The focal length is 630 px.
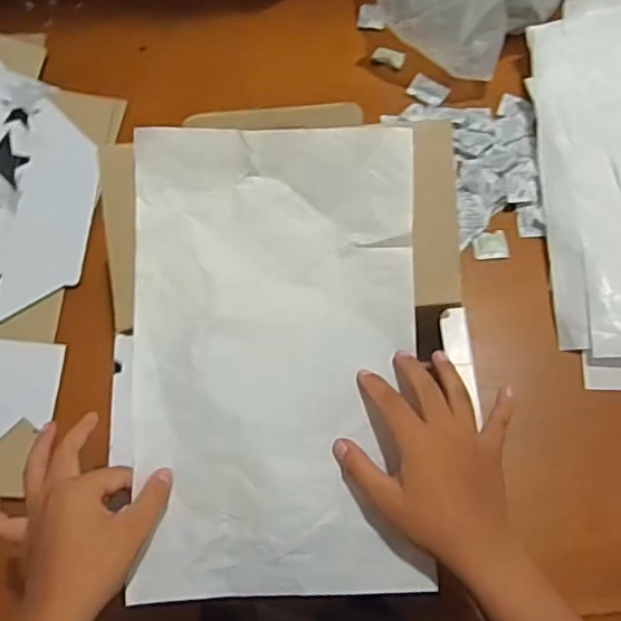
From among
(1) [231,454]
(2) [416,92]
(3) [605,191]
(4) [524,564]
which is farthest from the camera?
(2) [416,92]

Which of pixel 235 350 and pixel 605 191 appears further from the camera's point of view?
pixel 605 191

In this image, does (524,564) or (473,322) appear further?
(473,322)

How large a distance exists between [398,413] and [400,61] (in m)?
0.442

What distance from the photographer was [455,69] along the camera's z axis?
2.138ft

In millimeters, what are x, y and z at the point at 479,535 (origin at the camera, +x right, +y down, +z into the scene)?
(107, 142, 400)

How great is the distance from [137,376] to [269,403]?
0.099 meters

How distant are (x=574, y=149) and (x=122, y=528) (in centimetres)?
53.6

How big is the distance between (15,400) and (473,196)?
18.93 inches

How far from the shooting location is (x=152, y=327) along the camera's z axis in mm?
475

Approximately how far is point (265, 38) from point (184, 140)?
32.3 cm

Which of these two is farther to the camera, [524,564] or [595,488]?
[595,488]

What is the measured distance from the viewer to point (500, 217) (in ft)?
2.073

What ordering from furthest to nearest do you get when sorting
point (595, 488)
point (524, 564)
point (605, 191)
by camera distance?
point (605, 191), point (595, 488), point (524, 564)

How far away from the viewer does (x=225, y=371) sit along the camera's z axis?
472mm

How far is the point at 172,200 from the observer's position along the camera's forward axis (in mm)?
487

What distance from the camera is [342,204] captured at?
0.495 meters

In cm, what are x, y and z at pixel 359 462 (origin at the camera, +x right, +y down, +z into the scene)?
(3.3, 10.5, 43.5)

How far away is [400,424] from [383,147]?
0.209 m

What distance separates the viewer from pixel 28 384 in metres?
0.594

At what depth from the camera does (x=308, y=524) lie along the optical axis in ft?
1.440

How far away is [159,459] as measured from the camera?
452 mm

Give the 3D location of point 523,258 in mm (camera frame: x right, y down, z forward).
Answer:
(208, -51, 619)
